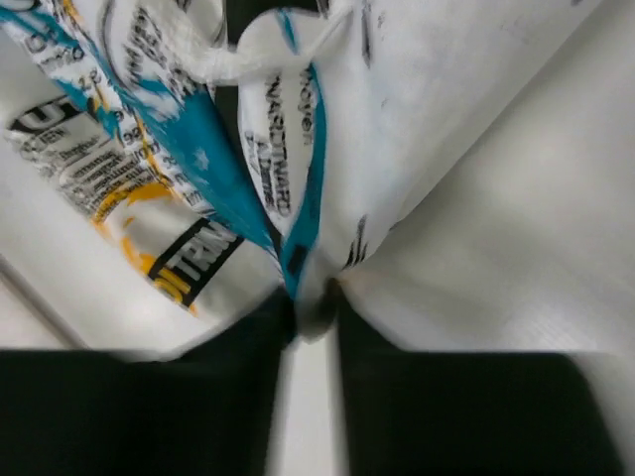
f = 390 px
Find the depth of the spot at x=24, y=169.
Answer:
25 cm or so.
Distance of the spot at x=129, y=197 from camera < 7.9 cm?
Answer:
no
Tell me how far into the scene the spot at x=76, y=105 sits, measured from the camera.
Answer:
13 cm.
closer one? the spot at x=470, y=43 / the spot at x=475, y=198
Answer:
the spot at x=470, y=43
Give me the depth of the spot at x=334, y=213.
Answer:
I'd estimate 10 cm.
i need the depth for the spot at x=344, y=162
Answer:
Maybe 9 cm.
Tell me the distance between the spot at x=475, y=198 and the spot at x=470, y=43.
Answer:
About 6 cm apart.
